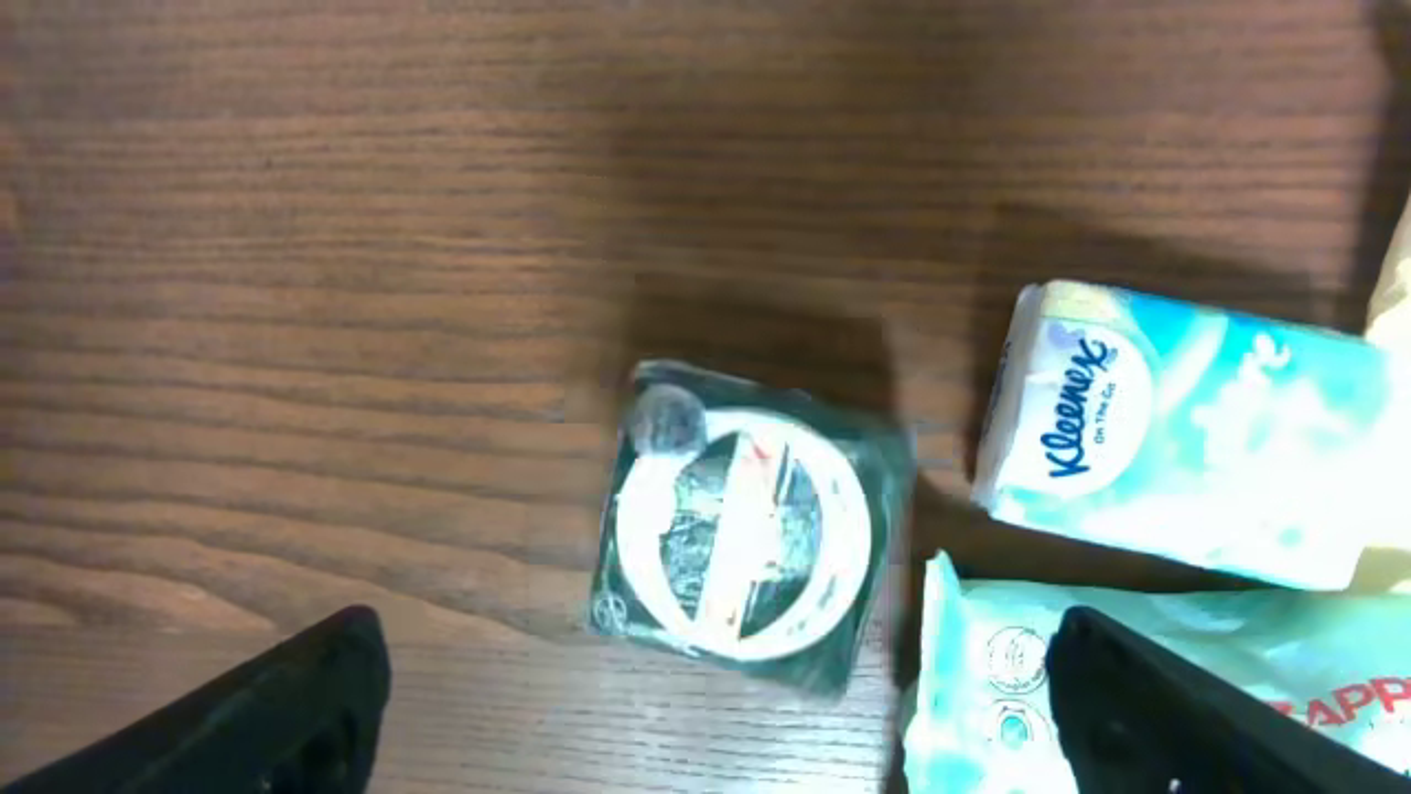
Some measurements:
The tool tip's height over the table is 88mm.
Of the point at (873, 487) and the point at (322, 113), the point at (873, 487) is higher.
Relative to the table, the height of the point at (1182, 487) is 28mm.
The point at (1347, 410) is 29mm above the table.
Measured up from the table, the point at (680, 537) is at 24mm.
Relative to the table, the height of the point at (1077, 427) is 29mm.
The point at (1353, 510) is 27mm above the table.
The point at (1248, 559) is 27mm above the table.
